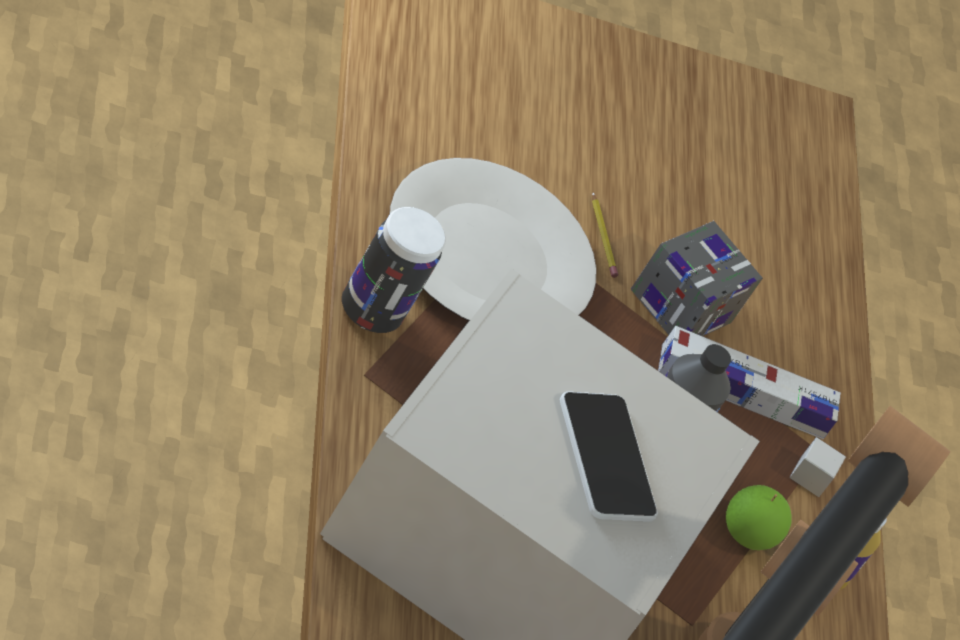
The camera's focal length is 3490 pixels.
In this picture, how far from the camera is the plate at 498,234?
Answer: about 3.83 meters
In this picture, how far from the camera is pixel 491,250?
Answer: about 3.81 meters
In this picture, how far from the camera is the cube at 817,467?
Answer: about 3.75 meters
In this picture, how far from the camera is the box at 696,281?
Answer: about 3.79 meters
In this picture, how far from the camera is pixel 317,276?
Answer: about 5.01 meters
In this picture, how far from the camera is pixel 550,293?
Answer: about 3.80 meters
